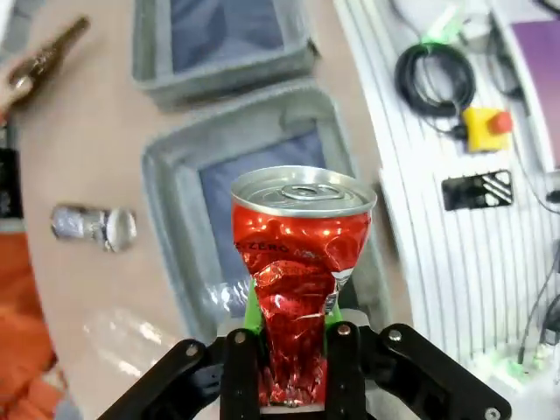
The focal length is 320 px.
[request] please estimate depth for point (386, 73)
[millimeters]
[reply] about 524 mm
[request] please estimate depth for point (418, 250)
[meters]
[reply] about 0.522 m
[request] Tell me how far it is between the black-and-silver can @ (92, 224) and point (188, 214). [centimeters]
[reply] about 13.8 cm
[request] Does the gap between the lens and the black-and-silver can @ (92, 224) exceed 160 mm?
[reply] yes
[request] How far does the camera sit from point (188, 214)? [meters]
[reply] about 0.397 m
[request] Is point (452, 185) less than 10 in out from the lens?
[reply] no
